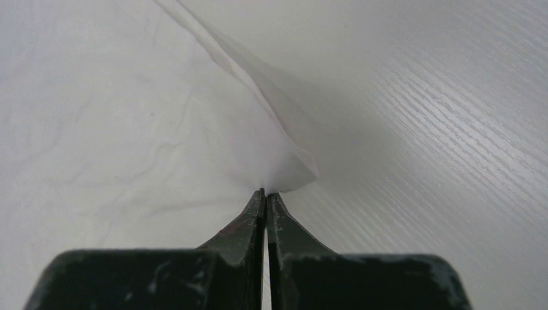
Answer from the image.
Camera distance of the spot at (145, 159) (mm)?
214
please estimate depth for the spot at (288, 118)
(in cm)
17.3
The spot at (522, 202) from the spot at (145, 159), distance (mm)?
236
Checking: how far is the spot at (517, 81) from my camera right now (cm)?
13.3
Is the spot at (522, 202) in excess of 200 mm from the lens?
nope
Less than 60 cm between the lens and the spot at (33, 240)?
yep
